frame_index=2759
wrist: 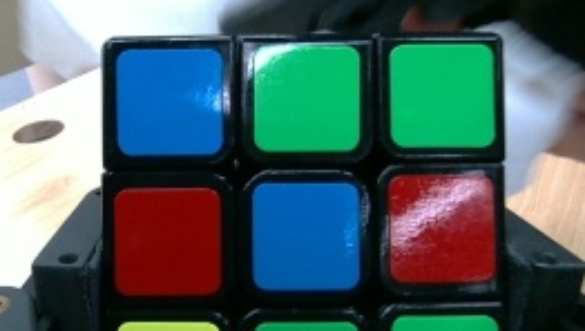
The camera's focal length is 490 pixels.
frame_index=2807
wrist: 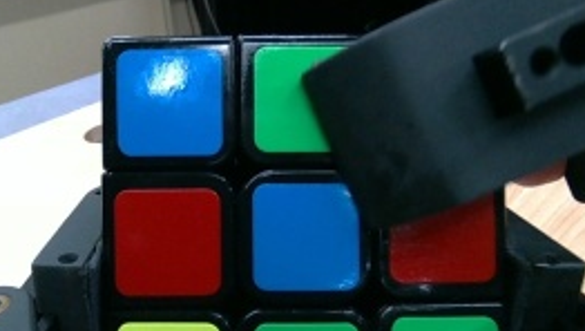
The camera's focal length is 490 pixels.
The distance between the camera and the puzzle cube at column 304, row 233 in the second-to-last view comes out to 2.9 inches.
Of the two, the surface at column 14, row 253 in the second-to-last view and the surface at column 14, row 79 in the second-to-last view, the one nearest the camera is the surface at column 14, row 253 in the second-to-last view.
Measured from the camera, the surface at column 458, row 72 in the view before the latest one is 3.0 inches away.
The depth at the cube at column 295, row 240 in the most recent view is 2.8 inches.
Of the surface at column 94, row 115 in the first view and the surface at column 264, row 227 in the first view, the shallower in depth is the surface at column 264, row 227 in the first view.
